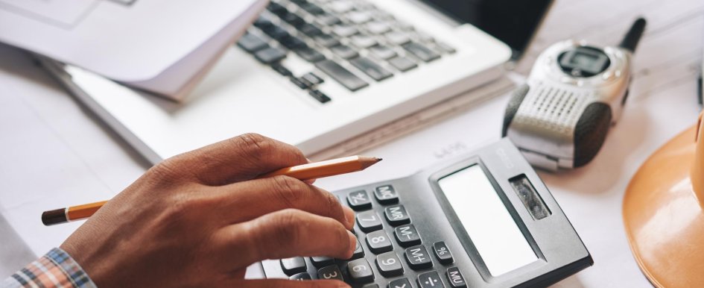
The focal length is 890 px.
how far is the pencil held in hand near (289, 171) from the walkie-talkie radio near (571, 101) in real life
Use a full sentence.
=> The segment joining the walkie-talkie radio near (571, 101) and the pencil held in hand near (289, 171) has a length of 178 millimeters.
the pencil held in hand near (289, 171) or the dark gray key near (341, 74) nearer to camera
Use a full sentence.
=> Looking at the pencil held in hand near (289, 171) and the dark gray key near (341, 74), the camera sits closer to the pencil held in hand.
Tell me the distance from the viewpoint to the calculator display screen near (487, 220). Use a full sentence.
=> The calculator display screen near (487, 220) has a depth from the camera of 460 millimeters.
